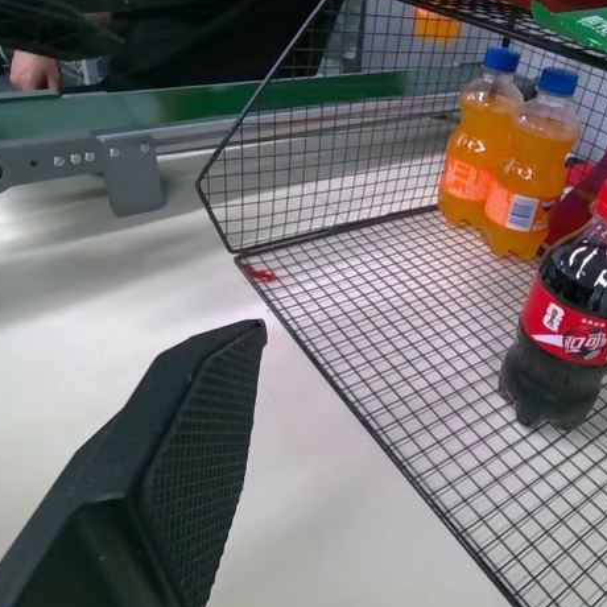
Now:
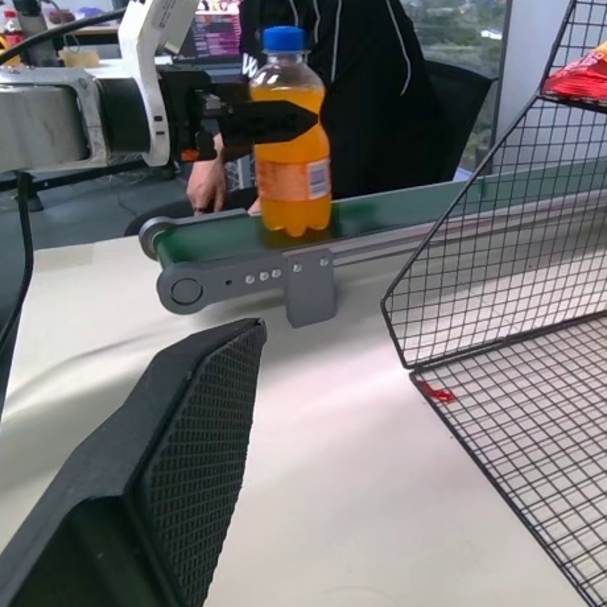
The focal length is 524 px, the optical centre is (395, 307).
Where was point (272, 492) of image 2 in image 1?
[84, 362]
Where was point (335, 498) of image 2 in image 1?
[149, 364]
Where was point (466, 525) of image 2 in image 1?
[272, 380]
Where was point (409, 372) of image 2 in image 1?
[234, 256]
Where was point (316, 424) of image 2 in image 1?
[135, 303]
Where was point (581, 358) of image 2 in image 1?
[400, 245]
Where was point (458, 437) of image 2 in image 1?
[275, 311]
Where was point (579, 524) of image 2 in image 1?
[374, 374]
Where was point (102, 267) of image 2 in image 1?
out of view
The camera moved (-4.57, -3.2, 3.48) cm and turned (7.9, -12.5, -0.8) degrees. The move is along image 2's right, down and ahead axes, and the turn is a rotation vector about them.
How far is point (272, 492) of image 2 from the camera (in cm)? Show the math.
Same point in image 1: (84, 362)
Lens distortion: small
With the camera's turn undone = (84, 362) rotated by (-7.9, 12.5, 0.8) degrees = (217, 425)
Parallax in y = 425 - 492 = -67 px
Pixels from centre = 425 - 307 = 118 px
Depth = (focal length * move down - pixels from centre * move ahead) / parallax = (524 * (-3.2) - 118 * 3.48) / (-67) = (-1676.8 - 410.64) / (-67) = -2087.44 / (-67) = 31.2 cm
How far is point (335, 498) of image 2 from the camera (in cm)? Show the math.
Same point in image 1: (149, 364)
Lens distortion: small
With the camera's turn undone = (149, 364) rotated by (-7.9, 12.5, 0.8) degrees = (272, 429)
Parallax in y = 429 - 498 = -69 px
Pixels from centre = 429 - 307 = 122 px
Depth = (focal length * move down - pixels from centre * move ahead) / parallax = (524 * (-3.2) - 122 * 3.48) / (-69) = (-1676.8 - 424.56) / (-69) = -2101.36 / (-69) = 30.5 cm
